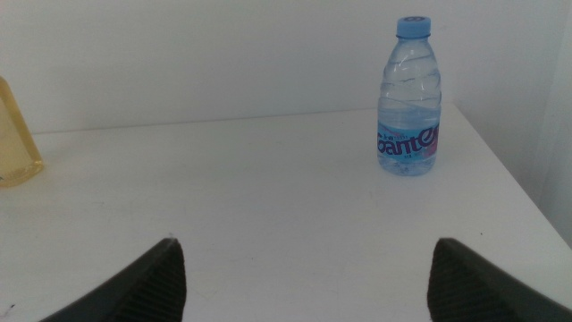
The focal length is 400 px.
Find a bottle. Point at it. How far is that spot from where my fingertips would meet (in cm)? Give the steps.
Where the fingertips would meet: at (308, 268), depth ≈ 11.9 cm
Bottle: at (409, 97), depth ≈ 40.7 cm
Forward = object depth − fingertip depth = 40.7 − 11.9 = 28.8 cm
Right of the fingertips ≈ 11.8 cm
Down from the fingertips ≈ -9.4 cm
Total distance = √(forward² + right² + down²) = √(28.8² + 11.8² + (-9.4)²) = 32.5 cm
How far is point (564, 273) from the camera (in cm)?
31.8
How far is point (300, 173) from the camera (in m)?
0.483
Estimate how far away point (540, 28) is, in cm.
54.7
